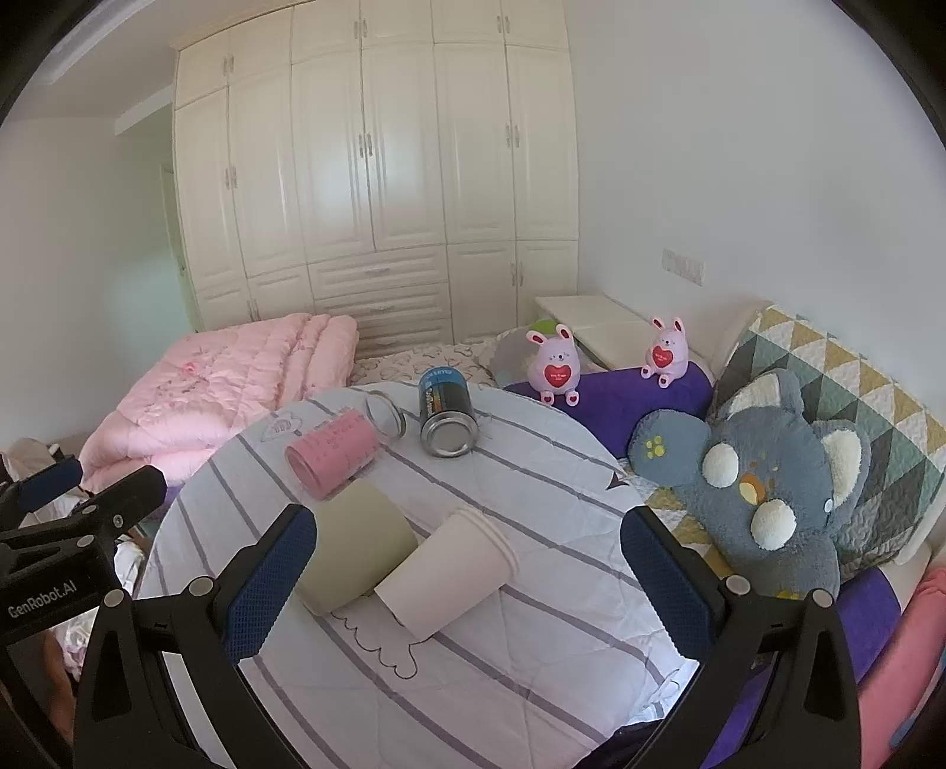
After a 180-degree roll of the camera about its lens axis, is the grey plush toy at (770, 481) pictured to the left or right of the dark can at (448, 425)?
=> left
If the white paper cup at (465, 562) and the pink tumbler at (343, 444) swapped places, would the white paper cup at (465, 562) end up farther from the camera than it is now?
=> yes
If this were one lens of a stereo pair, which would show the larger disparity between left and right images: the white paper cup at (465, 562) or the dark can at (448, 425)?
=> the white paper cup
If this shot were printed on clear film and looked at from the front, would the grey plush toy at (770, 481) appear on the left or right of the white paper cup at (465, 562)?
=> right
